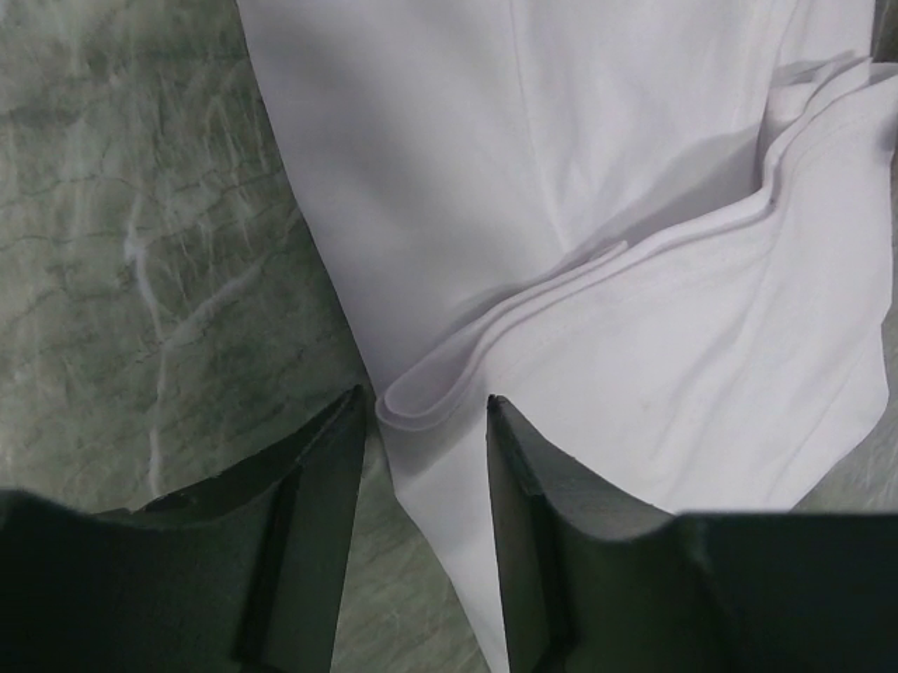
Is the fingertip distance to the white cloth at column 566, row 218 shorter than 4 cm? no
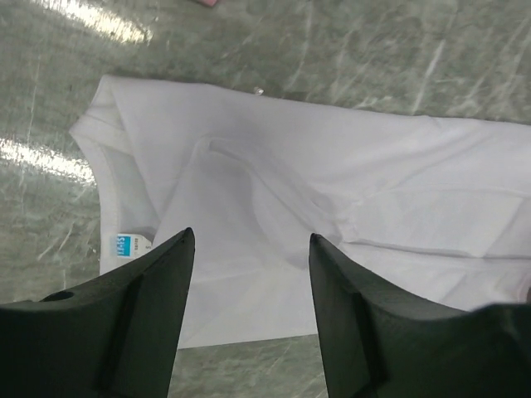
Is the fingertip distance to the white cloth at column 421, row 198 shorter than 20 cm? no
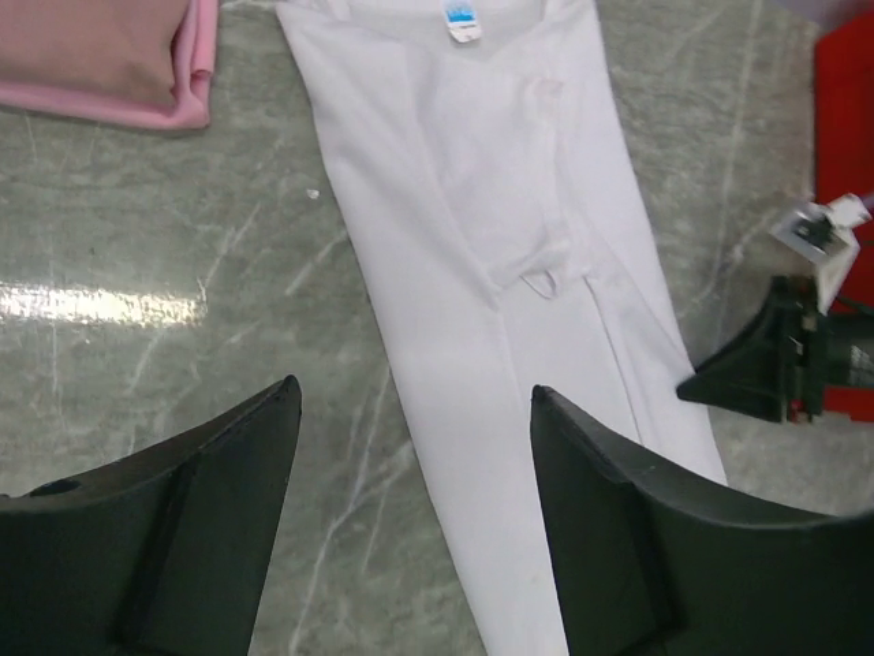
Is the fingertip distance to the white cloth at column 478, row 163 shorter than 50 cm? yes
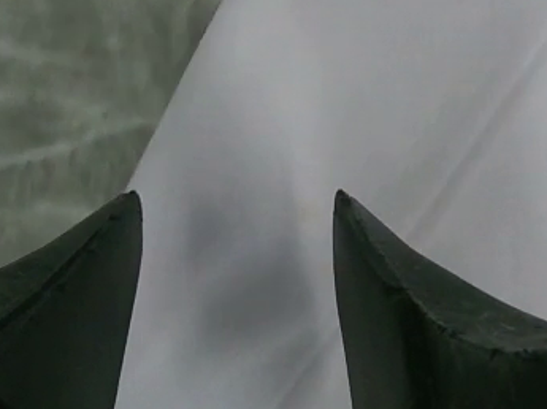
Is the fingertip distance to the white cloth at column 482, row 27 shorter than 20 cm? yes
